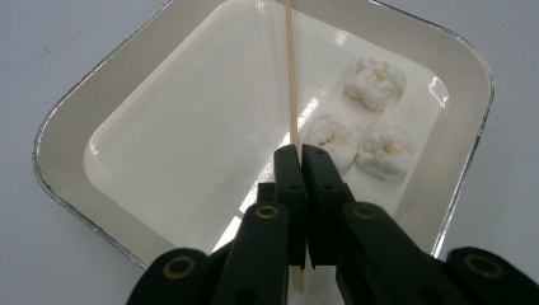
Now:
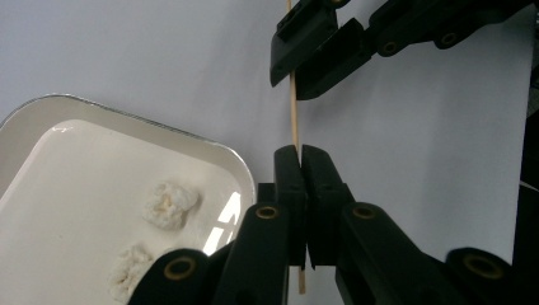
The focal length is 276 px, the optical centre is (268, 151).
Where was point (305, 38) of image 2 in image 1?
moved
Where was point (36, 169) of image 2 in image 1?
[214, 30]
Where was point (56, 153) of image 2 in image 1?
[237, 20]
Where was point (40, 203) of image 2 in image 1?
[217, 61]
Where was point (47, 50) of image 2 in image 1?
out of view
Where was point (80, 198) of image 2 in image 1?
[263, 64]
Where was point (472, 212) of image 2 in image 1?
out of view
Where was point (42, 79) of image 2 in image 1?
out of view
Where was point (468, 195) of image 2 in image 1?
out of view
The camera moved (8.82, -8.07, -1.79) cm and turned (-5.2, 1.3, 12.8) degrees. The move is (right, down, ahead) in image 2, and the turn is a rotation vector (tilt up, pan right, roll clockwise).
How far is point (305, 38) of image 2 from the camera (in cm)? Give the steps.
Same point in image 1: it moved, so can't triangulate
Depth by eye ≈ 11.1 cm
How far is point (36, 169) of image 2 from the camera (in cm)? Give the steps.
Same point in image 1: (214, 30)
Lens distortion: small
With the camera's turn undone = (214, 30) rotated by (5.2, -1.3, -12.8) degrees = (175, 15)
Disparity in y = 15 - 169 = -154 px
Pixels from centre = 15 - 151 = -136 px
Depth = (focal length · move down - pixels from centre · move ahead) / disparity = (276 · (-8.07) - (-136) · (-1.79)) / (-154) = (-2227.32 - 243.44) / (-154) = -2470.76 / (-154) = 16.0 cm
